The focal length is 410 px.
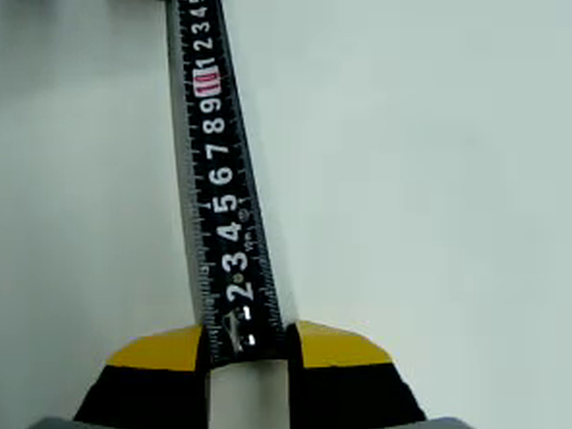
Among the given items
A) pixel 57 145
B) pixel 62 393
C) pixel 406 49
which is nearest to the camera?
pixel 62 393

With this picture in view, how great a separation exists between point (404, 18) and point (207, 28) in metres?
0.099

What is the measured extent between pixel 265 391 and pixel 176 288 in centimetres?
4.8

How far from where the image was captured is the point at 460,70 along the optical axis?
0.174 m

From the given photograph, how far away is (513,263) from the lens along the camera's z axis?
0.148 meters

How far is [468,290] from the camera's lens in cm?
14.4

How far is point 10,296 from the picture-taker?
0.439ft

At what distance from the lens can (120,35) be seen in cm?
17.1

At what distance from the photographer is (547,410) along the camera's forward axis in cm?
13.0

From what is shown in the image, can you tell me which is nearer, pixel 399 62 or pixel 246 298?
pixel 246 298

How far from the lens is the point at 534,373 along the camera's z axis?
13.5 centimetres

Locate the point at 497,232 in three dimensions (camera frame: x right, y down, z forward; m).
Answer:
(0.086, 0.011, 0.151)

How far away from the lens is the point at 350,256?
0.147 metres

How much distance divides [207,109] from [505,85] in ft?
0.466

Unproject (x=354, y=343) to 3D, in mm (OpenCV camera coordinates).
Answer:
(18, 33, 100)

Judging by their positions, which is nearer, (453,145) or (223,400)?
(223,400)

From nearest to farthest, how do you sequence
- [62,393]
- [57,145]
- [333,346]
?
1. [333,346]
2. [62,393]
3. [57,145]

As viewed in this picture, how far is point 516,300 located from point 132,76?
0.621 feet

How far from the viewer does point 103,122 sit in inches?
6.19

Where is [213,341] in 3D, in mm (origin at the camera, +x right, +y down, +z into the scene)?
(-21, 39, 120)

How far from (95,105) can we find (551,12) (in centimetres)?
26.5

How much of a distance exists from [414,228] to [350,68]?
75mm

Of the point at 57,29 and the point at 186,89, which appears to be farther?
the point at 57,29
